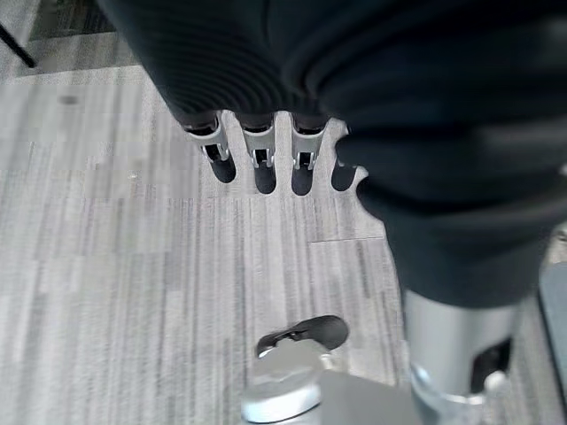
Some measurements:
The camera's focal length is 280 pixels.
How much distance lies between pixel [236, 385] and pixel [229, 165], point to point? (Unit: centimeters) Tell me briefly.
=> roughly 47.0 centimeters
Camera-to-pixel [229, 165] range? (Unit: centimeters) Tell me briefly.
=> Pixel [229, 165] sits about 17.4 centimeters away.
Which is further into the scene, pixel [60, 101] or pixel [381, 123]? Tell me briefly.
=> Pixel [60, 101] lies farther out.
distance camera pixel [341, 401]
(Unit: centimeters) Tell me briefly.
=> Maybe 18.7 centimeters.
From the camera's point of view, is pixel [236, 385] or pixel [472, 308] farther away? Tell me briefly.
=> Pixel [236, 385] lies farther out.
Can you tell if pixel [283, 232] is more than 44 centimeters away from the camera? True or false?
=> True
